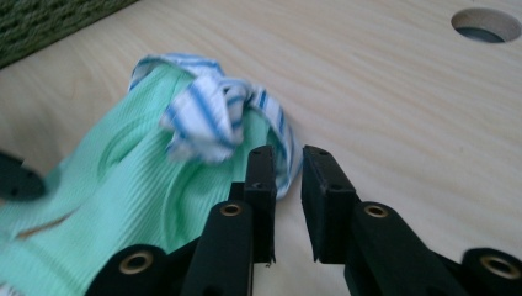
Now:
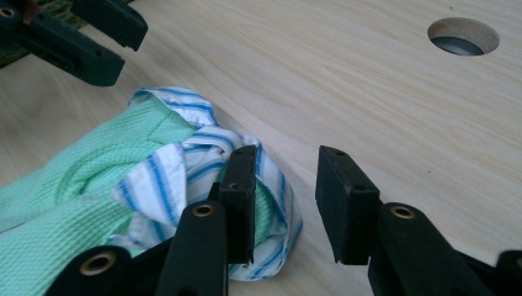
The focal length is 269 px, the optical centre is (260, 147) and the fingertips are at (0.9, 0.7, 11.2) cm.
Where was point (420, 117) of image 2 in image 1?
[449, 100]
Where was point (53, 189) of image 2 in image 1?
[93, 172]
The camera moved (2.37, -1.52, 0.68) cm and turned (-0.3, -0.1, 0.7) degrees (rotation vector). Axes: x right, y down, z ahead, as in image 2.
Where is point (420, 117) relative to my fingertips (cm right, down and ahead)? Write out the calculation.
Same point in image 1: (449, 100)
Lens distortion: small
With the camera's turn undone = (449, 100) rotated by (0.3, 0.1, -0.7) degrees = (449, 96)
Parallax in x = 449 - 420 = 29 px
Pixels from centre = 449 - 260 = 189 px
Depth = (focal length · move right - pixels from centre · move ahead) / parallax = (269 · 2.37 - 189 · 0.68) / 29 = (637.53 - 128.52) / 29 = 509.01 / 29 = 17.6 cm
Right of the camera = (x - centre x) · depth / focal length = (420 - 260) · 17.6 / 269 = 10.5 cm
Down from the camera = (y - centre y) · depth / focal length = (117 - 147) · 17.6 / 269 = -2.0 cm
Offset = (right, down, depth) - fingertips = (10.5, -2.0, 17.6) - (0.9, 0.7, 11.2) = (9.6, -2.7, 6.4) cm
Between the fingers? no
